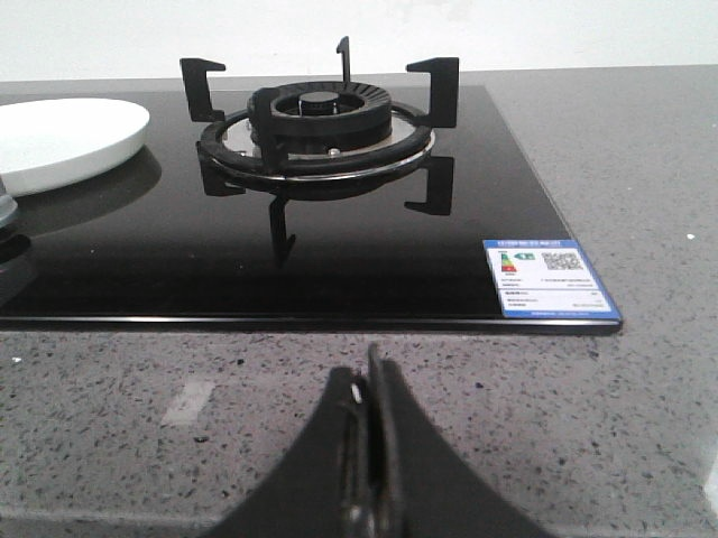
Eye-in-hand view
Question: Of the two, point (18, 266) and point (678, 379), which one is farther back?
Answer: point (18, 266)

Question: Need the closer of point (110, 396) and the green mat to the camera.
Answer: Not in the image

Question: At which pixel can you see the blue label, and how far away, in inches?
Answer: (550, 279), 10.0 inches

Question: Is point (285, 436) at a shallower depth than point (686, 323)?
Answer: Yes

